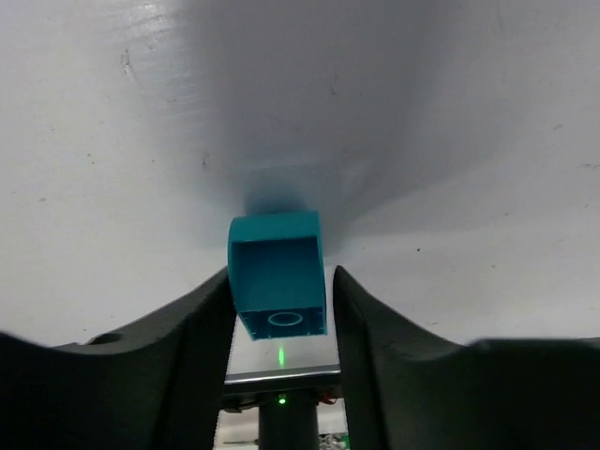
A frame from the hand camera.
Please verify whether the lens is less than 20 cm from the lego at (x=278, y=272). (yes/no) Yes.
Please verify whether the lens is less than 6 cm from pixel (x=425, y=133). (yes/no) No.
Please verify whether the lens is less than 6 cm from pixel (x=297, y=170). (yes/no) No.
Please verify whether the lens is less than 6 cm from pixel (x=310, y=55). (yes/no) No.
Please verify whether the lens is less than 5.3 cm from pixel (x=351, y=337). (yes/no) No.
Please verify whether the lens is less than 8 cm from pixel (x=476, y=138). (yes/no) No.
